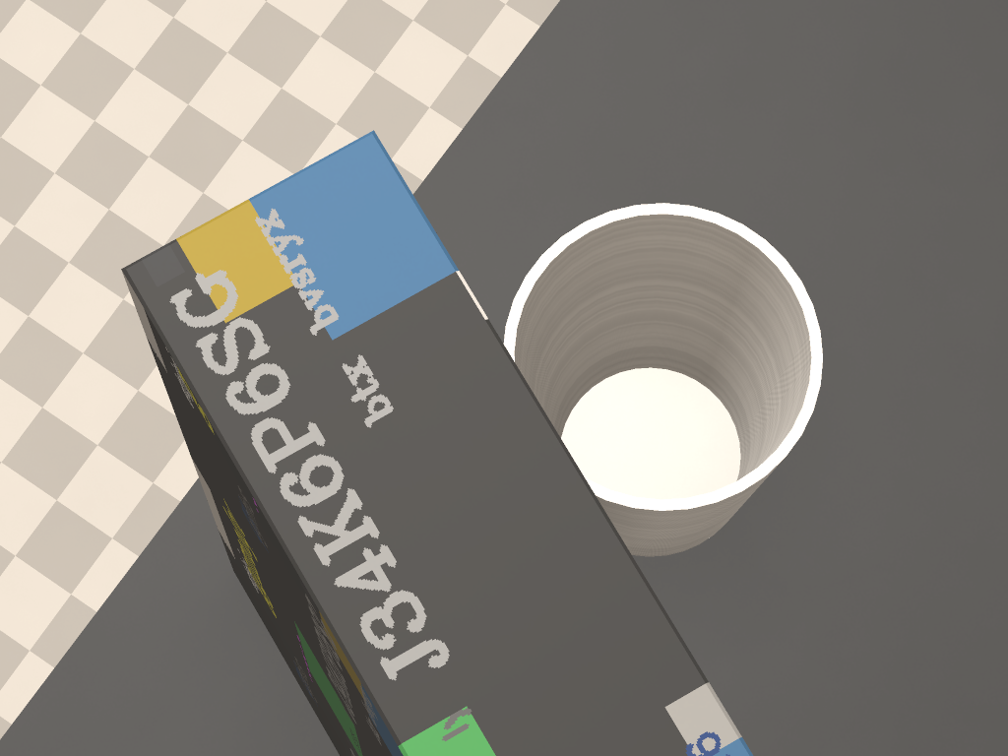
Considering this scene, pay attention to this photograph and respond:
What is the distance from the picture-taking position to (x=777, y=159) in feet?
3.450

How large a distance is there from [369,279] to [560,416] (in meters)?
0.283

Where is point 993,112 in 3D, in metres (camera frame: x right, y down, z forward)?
(0.145, -0.078, 1.055)

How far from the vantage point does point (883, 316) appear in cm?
103.8

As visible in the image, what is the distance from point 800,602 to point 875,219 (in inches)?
4.61

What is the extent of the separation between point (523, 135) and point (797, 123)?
0.266 feet

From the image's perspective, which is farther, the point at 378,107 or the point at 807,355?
the point at 378,107

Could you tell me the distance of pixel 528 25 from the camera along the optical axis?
1688 mm

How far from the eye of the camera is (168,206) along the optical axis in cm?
166.6

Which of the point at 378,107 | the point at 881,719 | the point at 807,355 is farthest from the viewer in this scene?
the point at 378,107

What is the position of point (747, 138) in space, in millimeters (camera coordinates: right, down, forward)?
(72, -71, 1053)

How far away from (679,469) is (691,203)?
8.2cm

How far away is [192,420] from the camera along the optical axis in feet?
2.604

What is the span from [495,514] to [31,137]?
3.234ft

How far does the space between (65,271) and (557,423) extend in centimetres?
68.2

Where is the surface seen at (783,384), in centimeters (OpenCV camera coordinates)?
(7.5, 0.2, 96.0)

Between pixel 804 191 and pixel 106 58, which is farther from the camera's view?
pixel 106 58

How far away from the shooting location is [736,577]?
1.018m

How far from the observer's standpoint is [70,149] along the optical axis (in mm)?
1674

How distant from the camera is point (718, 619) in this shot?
1015 mm

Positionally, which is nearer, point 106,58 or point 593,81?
point 593,81

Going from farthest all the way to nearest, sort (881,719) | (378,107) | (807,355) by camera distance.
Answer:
(378,107) > (881,719) > (807,355)

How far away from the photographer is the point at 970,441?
3.373ft
